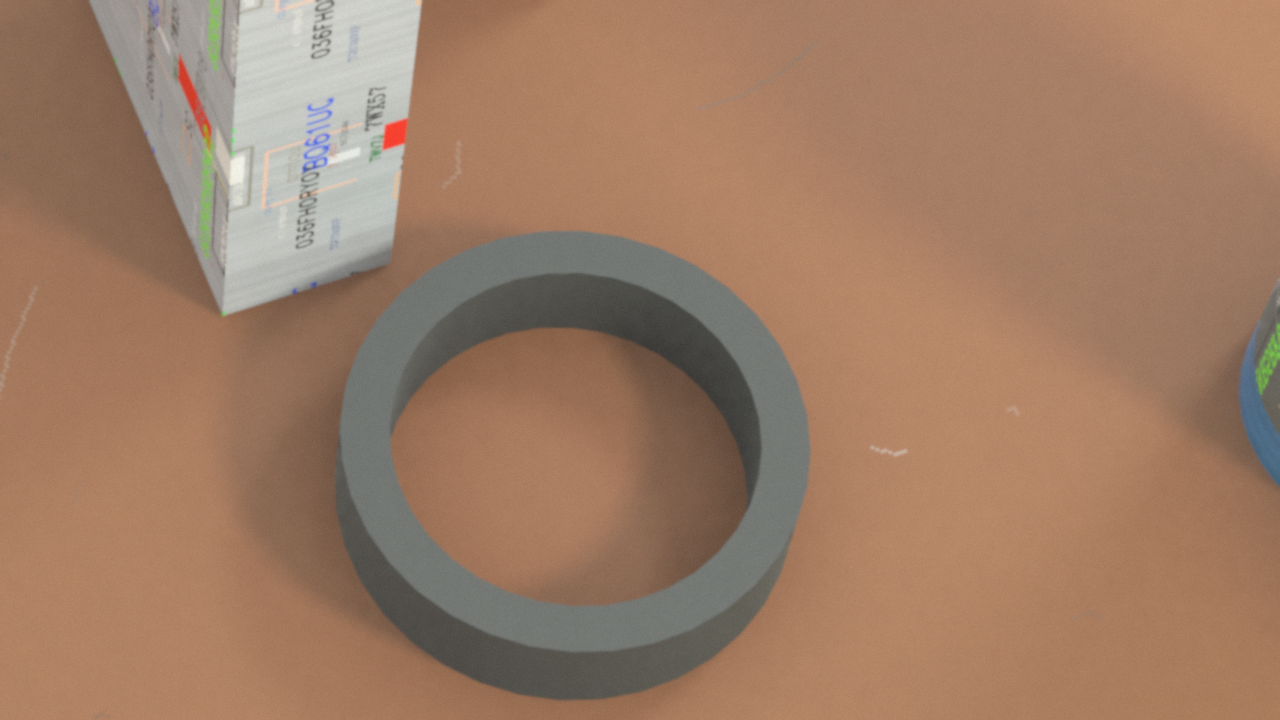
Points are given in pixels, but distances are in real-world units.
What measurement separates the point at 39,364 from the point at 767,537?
15.7cm

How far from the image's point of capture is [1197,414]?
100.1 cm

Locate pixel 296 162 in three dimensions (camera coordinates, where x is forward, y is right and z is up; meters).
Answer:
(0.941, -0.069, 0.040)

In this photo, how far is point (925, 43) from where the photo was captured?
1038 mm

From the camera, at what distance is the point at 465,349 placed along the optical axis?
0.989 metres

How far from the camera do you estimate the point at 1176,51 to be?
3.423ft

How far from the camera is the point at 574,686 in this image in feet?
3.112

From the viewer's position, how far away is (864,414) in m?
0.993

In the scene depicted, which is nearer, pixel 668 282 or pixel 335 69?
pixel 335 69

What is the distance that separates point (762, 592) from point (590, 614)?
0.133ft

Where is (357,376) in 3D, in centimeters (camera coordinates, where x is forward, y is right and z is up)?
(95.7, -5.8, -0.3)

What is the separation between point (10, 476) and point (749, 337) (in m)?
0.155

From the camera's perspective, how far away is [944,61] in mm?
1036

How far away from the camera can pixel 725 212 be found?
101.2cm

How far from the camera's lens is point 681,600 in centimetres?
94.1

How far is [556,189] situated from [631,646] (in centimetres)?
12.1

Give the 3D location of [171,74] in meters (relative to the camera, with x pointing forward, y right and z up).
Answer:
(0.959, -0.096, 0.058)

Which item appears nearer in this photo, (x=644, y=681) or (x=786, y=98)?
(x=644, y=681)

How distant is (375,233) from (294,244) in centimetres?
1.9

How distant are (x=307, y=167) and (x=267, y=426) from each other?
0.204 feet

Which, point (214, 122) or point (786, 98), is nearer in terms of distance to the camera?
point (214, 122)
